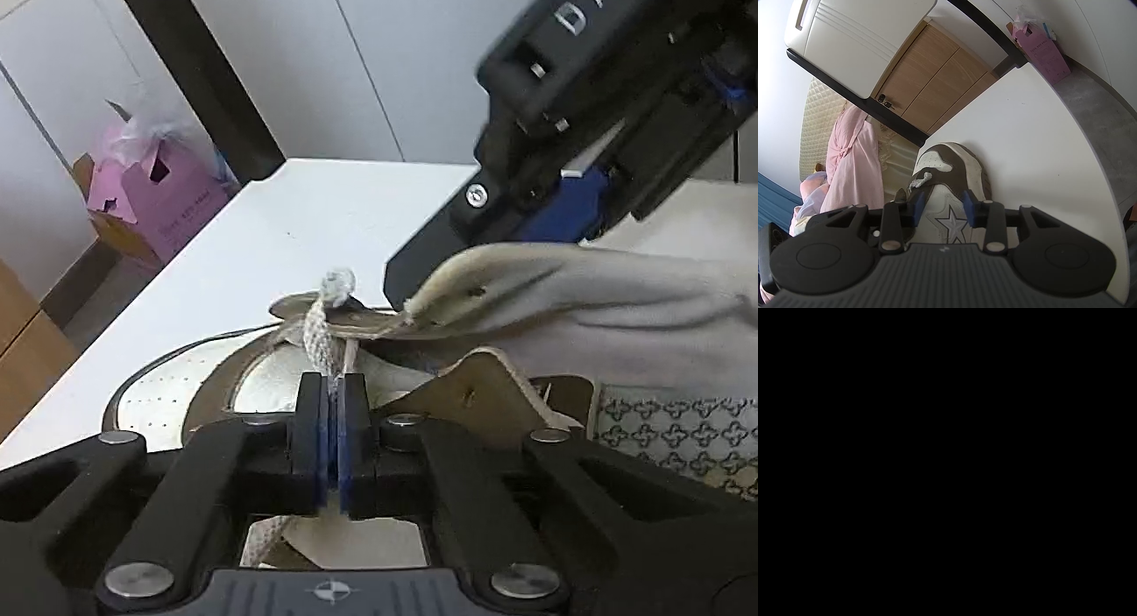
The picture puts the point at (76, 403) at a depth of 33 cm.
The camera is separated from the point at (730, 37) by 13 cm.
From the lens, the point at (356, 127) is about 71 cm away.
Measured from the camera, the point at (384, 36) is 59 cm away.
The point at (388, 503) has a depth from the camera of 10 cm.
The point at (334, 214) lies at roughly 37 cm from the camera.
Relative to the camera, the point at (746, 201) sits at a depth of 26 cm.
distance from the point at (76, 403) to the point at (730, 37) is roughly 34 cm
